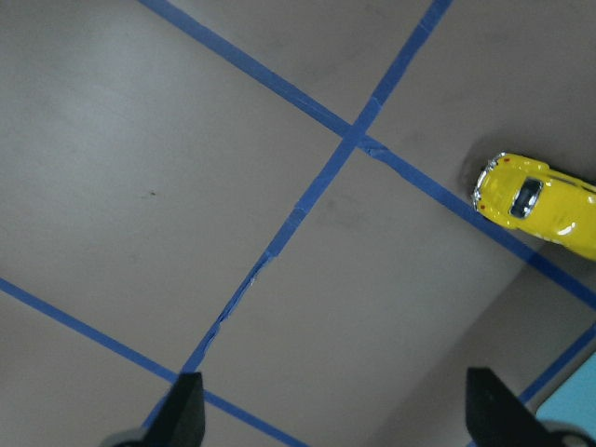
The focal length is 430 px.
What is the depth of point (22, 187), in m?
0.31
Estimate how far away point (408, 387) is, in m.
0.35
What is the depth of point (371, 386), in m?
0.35
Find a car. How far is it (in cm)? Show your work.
Pixel: (531, 197)
Endpoints: (531, 234), (555, 170)
Size in pixels = sqrt((555 - 531)**2 + (234 - 170)**2) = 68 px
Actual size ~ 4.2 cm
Depth = focal length * actual size / size in pixels = 430 * 4.2 / 68 = 26.6 cm
